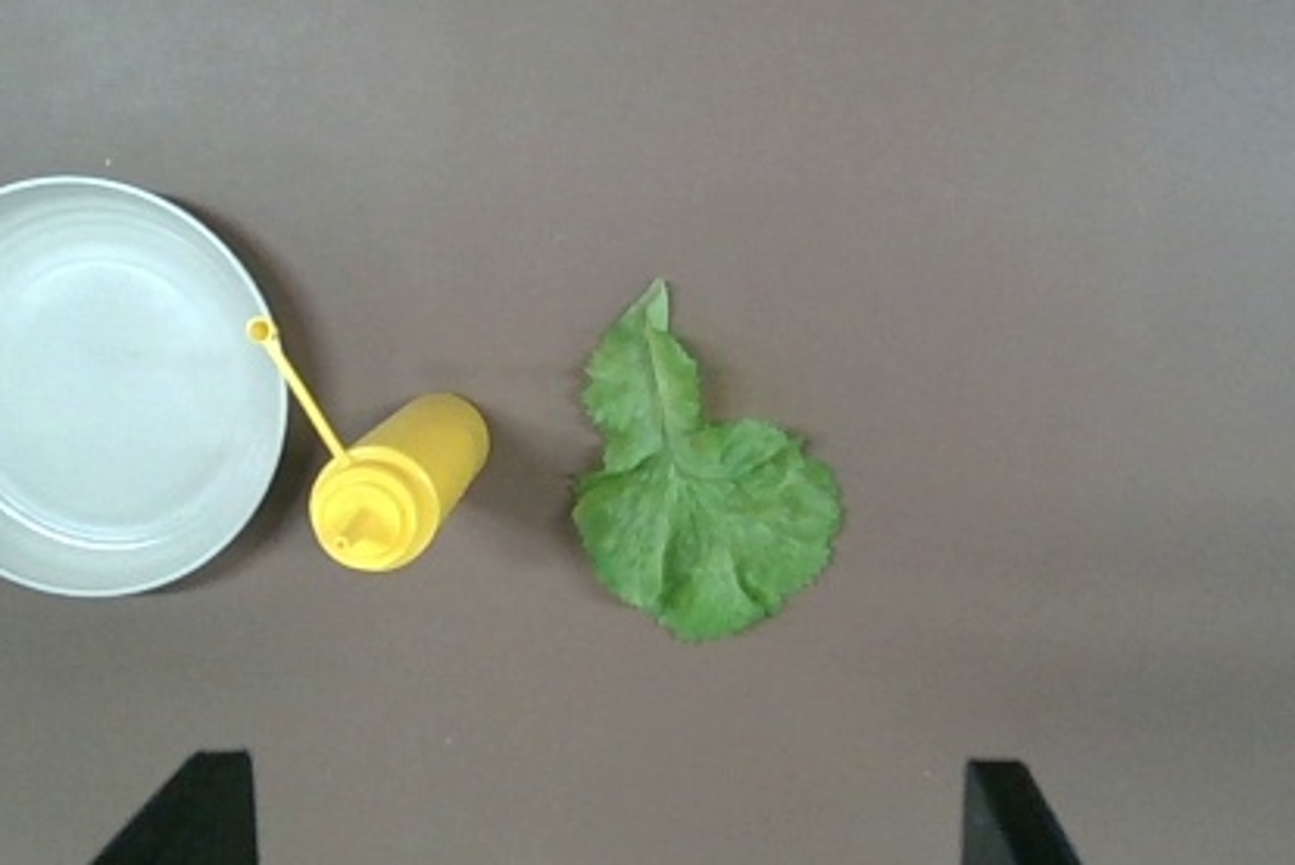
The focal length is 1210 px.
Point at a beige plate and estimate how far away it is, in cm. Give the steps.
Location: (76, 388)
Edges: (21, 181), (131, 594)
Apparent size = √((131 - 21)² + (594 - 181)²) = 427 px
Actual size ≈ 19.8 cm
Depth = focal length · actual size / apparent size = 1210 · 19.8 / 427 = 56.1 cm
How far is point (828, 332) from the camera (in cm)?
56.5
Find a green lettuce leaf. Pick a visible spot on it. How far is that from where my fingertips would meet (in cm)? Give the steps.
Where the fingertips would meet: at (620, 788), depth ≈ 16.4 cm
Green lettuce leaf: at (700, 501), depth ≈ 56.4 cm
Ahead = object depth - fingertip depth = 56.4 - 16.4 = 40.0 cm
Right of the fingertips ≈ 1.1 cm
Down from the fingertips ≈ 1.1 cm
Total distance = √(ahead² + right² + down²) = √(40.0² + 1.1² + 1.1²) = 40.0 cm
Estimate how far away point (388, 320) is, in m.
0.57
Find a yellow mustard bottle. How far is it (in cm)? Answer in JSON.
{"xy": [397, 485], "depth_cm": 43.1}
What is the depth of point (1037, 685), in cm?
57.8
